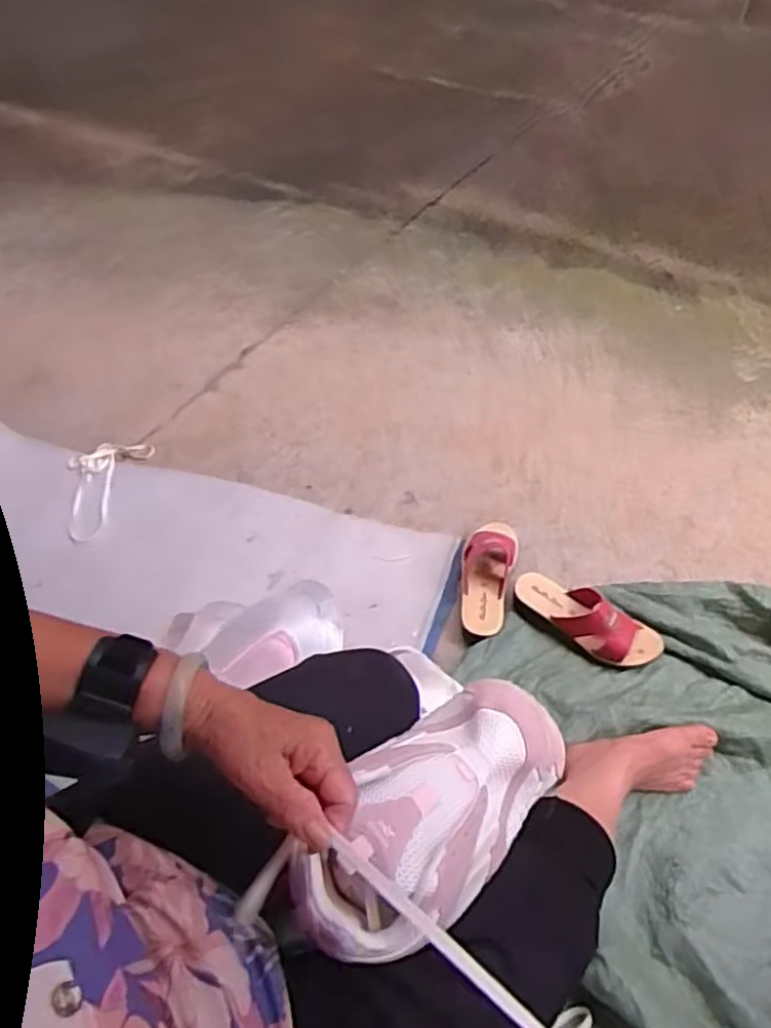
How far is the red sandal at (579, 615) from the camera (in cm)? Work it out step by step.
Edge pixels: (518, 577), (652, 662)
Physical span parallel to the image plane ≈ 24.2 cm
Apparent span = √((652 − 518)² + (662 − 577)²) = 159 px
Focal length ≈ 680 px
Depth = focal length × physical span ÷ apparent span = 680 × 24.2 ÷ 159 = 103.5 cm
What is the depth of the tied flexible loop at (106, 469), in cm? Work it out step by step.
Edge pixels: (142, 443), (74, 543)
Physical span parallel to the image plane ≈ 21.6 cm
Apparent span = √((142 − 74)² + (543 − 443)²) = 121 px
Depth = focal length × physical span ÷ apparent span = 680 × 21.6 ÷ 121 = 121.4 cm
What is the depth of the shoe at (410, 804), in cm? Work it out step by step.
Edge pixels: (516, 685), (328, 956)
Physical span parallel to the image plane ≈ 25.9 cm
Apparent span = √((516 − 328)² + (956 − 685)²) = 330 px
Depth = focal length × physical span ÷ apparent span = 680 × 25.9 ÷ 330 = 53.4 cm
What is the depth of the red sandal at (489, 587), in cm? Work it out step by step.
Edge pixels: (494, 522), (475, 641)
Physical span parallel to the image plane ≈ 19.2 cm
Apparent span = √((494 − 475)² + (641 − 522)²) = 121 px
Depth = focal length × physical span ÷ apparent span = 680 × 19.2 ÷ 121 = 107.9 cm
